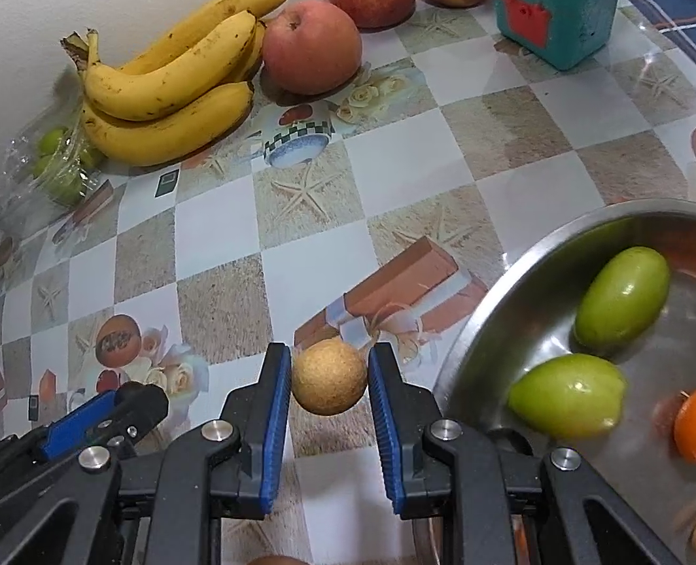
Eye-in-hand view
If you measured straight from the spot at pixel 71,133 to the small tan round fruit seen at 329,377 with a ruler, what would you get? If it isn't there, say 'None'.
14.9 in
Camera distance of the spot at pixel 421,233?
8.6 in
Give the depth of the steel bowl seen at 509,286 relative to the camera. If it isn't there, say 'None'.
6.4 in
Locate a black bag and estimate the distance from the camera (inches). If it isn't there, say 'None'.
None
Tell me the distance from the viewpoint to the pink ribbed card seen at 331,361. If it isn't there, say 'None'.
None
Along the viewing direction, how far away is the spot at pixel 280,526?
7.4 in
